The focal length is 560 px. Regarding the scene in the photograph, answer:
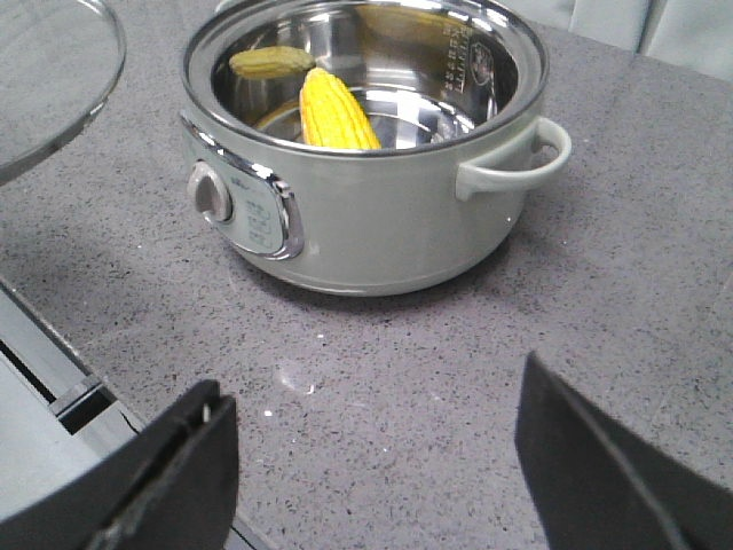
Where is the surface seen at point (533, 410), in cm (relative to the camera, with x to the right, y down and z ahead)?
(3.2, 2.8, 10.5)

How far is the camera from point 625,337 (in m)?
0.378

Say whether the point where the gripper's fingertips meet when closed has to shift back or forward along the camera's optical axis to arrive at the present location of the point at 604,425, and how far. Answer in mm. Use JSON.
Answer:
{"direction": "back", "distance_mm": 28}

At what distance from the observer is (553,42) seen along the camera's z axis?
669 mm

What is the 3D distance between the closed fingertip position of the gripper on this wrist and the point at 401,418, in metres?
0.231

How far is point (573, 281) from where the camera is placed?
0.413 m

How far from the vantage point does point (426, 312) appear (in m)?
0.393

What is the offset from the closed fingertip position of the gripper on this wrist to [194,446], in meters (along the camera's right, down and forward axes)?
(-0.030, -0.002, -0.024)

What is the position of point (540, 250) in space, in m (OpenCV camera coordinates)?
(0.136, -0.009, 0.435)

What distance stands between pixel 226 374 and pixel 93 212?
207mm

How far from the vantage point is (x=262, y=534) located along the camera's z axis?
0.961 feet

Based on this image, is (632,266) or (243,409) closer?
(243,409)

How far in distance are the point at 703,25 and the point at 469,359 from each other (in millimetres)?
481

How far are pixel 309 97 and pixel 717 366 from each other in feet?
1.085

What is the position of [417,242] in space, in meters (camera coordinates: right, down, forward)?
(0.033, -0.012, 0.341)

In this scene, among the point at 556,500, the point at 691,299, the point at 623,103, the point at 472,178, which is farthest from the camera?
the point at 623,103

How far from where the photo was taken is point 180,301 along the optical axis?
401 millimetres

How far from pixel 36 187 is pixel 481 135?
393 mm

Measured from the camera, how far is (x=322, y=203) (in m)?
0.315

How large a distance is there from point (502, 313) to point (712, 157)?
0.284 m

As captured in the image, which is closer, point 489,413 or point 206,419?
point 206,419

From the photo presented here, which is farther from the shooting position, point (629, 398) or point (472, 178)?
point (629, 398)

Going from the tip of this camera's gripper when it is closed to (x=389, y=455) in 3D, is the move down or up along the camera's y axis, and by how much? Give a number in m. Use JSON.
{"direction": "down", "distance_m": 0.078}

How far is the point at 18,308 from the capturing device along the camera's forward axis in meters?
0.408

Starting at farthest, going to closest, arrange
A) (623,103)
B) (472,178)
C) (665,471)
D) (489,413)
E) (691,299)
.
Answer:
(623,103) → (691,299) → (489,413) → (472,178) → (665,471)

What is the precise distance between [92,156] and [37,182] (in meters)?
0.052

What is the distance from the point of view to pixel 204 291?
40.8 centimetres
